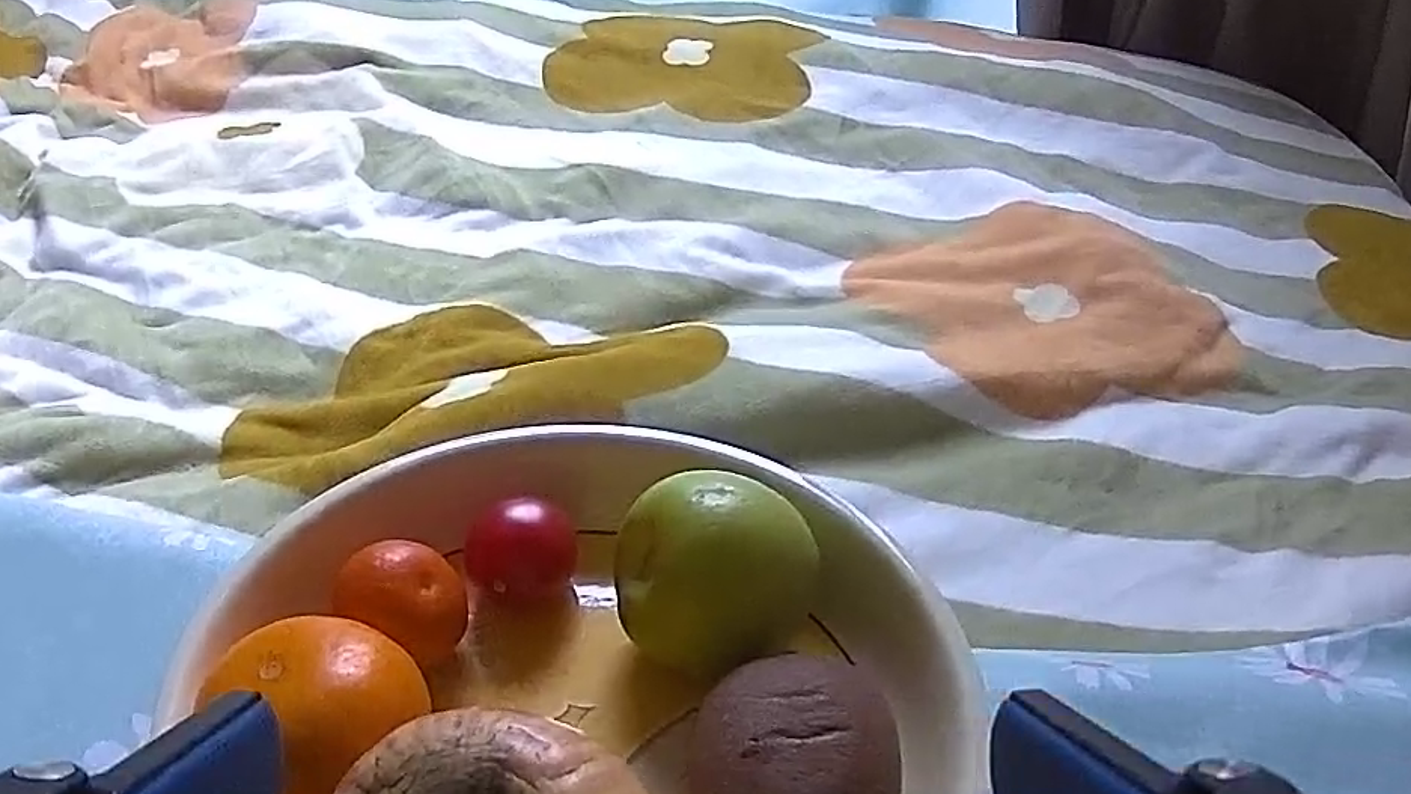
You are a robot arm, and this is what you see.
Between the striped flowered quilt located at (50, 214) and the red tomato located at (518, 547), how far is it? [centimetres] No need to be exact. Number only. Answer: 80
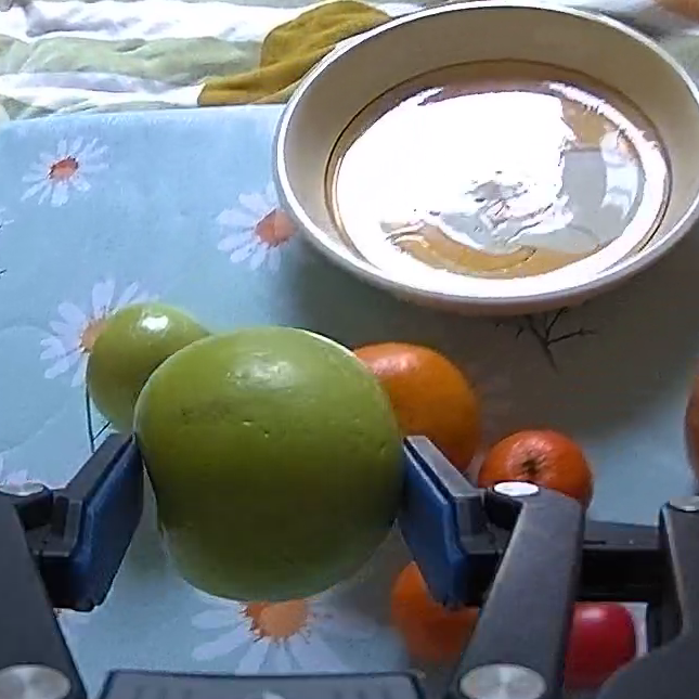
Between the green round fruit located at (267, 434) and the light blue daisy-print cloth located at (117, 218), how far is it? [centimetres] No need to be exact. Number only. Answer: 31
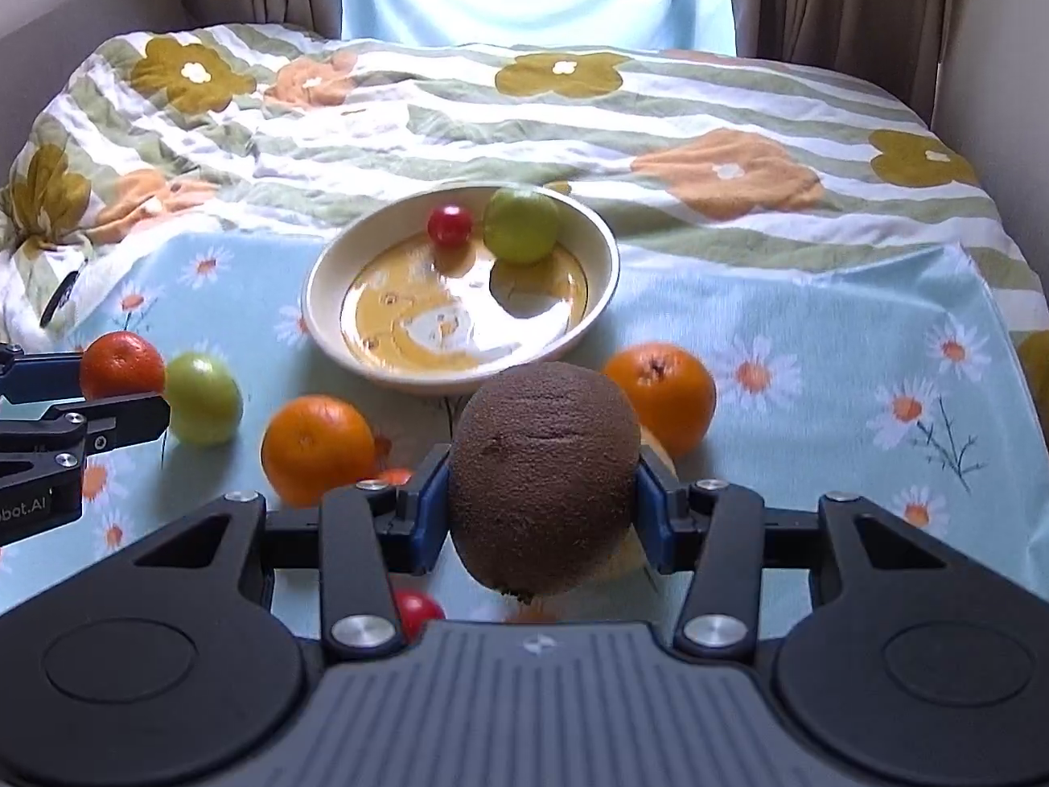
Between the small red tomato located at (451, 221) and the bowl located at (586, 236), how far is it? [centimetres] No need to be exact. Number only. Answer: 10
